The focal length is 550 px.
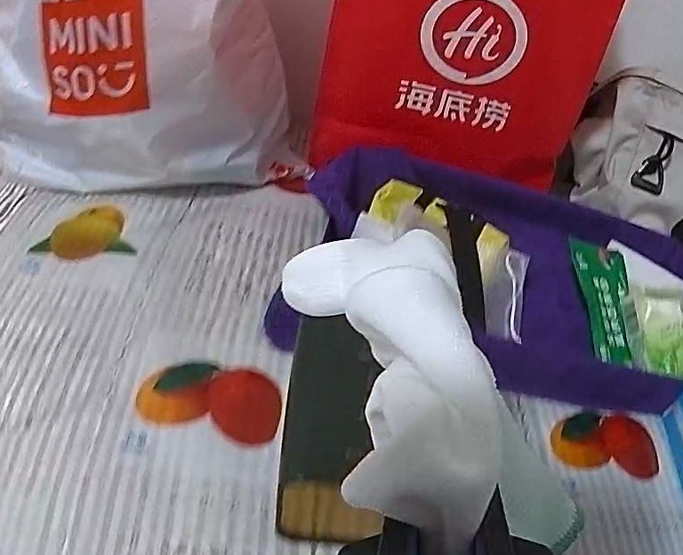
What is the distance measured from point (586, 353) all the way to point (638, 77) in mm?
299

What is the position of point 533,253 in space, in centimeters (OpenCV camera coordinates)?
(16.2, -2.3, 44.8)

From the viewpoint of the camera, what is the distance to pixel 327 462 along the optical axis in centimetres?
20.7

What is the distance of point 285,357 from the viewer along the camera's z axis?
12.81 inches

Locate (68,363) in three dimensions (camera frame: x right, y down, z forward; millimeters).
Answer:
(-166, 44, 296)

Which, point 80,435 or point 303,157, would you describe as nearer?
point 80,435

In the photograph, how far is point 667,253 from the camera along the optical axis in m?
0.46

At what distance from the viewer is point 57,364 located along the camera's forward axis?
0.965 ft

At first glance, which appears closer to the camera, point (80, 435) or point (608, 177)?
point (80, 435)

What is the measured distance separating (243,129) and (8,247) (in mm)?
202

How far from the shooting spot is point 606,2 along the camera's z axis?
368mm

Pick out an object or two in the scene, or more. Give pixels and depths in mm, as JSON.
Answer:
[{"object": "pale green cuff", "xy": [534, 506], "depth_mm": 135}, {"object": "purple fabric organizer", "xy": [539, 362], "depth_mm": 313}]

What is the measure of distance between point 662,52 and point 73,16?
585 millimetres

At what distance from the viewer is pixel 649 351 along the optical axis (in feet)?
1.11

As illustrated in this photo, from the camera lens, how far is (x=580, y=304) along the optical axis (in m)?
0.40

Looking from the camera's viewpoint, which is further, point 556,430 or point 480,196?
point 480,196

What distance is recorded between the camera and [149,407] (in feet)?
0.93

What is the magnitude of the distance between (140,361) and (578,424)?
0.903ft
